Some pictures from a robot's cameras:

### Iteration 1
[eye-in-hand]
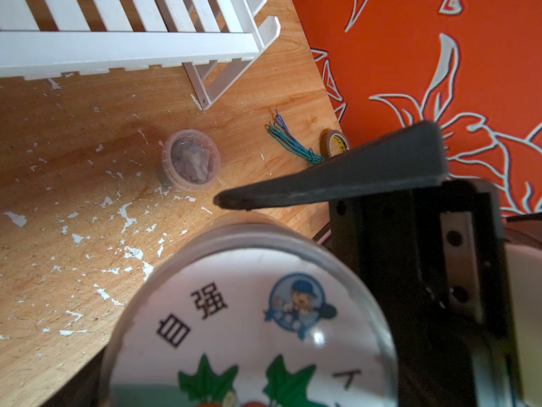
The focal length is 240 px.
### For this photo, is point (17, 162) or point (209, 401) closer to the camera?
point (209, 401)

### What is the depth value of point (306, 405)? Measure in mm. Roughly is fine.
67


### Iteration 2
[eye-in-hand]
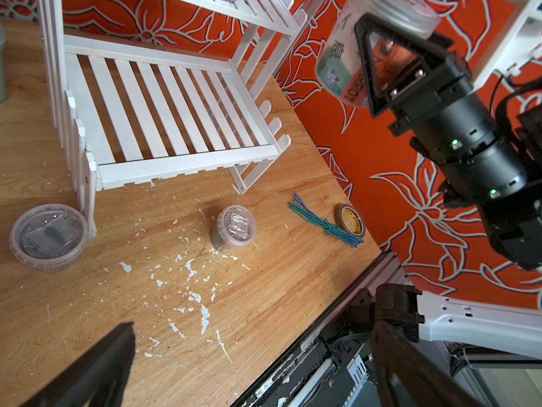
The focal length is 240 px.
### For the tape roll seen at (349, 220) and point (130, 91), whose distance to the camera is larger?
tape roll seen at (349, 220)


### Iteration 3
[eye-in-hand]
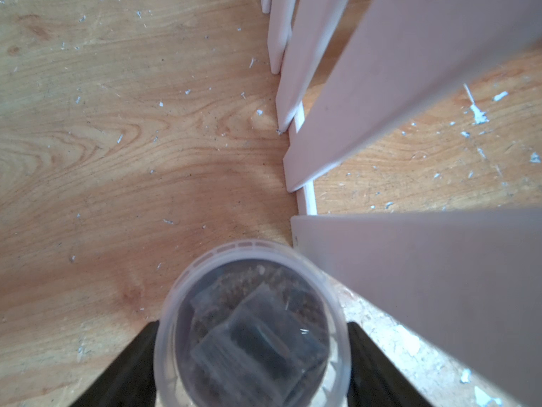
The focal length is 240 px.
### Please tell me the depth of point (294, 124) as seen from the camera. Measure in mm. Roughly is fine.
142

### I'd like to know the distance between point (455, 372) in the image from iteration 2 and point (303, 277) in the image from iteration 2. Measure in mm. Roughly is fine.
504


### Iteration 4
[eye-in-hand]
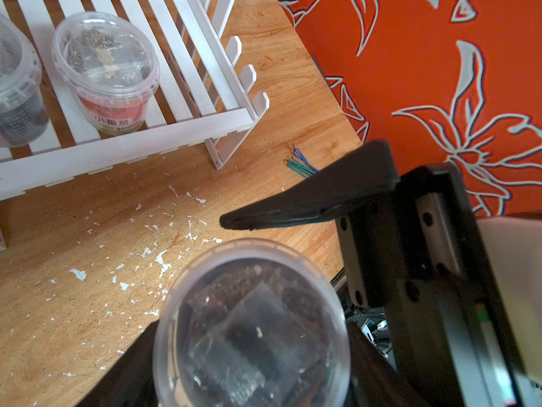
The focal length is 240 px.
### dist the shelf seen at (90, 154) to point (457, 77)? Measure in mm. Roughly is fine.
647

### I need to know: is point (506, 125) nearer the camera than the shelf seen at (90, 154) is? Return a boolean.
False

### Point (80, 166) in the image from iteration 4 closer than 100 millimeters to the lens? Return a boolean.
False


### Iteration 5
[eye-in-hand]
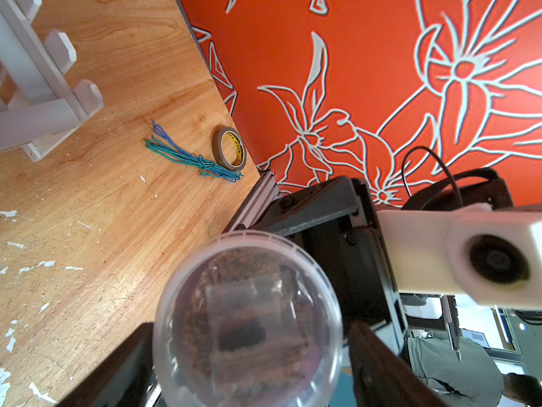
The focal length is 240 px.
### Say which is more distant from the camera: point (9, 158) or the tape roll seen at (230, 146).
tape roll seen at (230, 146)

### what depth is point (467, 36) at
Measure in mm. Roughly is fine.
427

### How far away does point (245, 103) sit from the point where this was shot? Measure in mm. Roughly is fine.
626

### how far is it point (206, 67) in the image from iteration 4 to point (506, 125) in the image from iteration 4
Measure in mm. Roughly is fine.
561

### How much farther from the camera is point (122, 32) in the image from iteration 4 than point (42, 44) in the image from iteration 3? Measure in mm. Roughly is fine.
35

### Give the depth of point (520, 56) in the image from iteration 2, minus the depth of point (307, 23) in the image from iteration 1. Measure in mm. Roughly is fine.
-416

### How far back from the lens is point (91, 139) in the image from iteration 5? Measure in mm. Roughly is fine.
310

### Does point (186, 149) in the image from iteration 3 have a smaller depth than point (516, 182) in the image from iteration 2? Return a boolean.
True

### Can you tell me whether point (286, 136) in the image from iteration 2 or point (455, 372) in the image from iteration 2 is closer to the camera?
point (286, 136) in the image from iteration 2

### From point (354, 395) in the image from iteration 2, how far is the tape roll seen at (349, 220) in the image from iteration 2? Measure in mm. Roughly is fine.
375

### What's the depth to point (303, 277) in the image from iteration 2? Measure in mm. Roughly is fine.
518

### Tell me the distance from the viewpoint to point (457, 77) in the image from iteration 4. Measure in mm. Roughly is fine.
509

